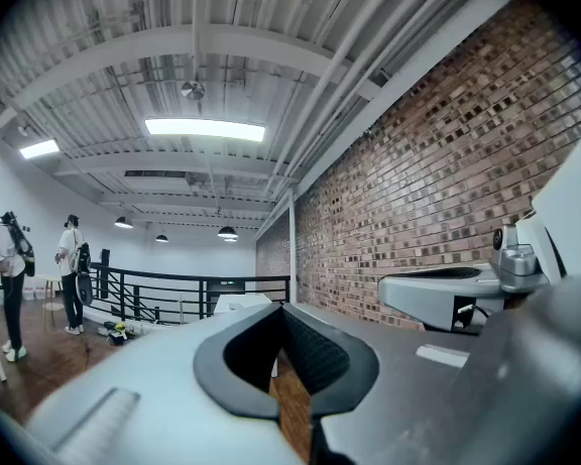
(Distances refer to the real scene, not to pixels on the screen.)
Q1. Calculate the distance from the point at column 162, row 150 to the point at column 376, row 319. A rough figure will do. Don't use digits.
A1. Twelve feet.

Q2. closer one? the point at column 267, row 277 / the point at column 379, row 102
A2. The point at column 379, row 102.

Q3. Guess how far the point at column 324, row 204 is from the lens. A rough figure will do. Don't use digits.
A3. Six feet.

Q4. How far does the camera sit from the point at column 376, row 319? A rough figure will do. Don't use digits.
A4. Four feet.

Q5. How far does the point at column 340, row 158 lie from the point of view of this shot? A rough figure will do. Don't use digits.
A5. Five feet.

